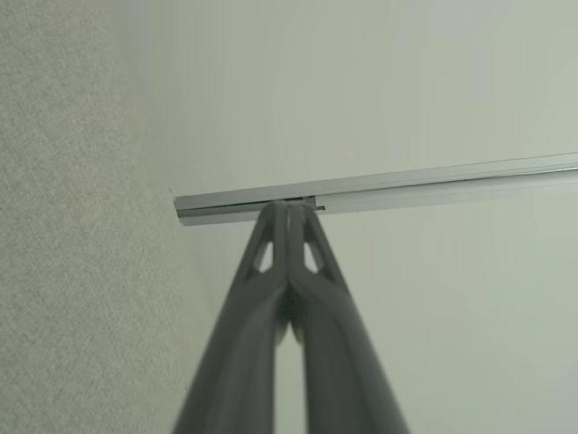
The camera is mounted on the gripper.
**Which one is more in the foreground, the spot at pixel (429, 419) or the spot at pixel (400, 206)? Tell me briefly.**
The spot at pixel (400, 206).

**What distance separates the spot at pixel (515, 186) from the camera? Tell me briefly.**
Around 27.8 in.

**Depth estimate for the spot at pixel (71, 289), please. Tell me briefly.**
Roughly 9.7 in from the viewpoint.

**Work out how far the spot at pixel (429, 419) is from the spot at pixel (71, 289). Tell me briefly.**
Somewhere around 38.2 in.

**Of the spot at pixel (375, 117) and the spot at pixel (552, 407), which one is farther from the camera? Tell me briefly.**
I'd go with the spot at pixel (552, 407).

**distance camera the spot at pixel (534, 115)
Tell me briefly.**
Somewhere near 25.6 in.

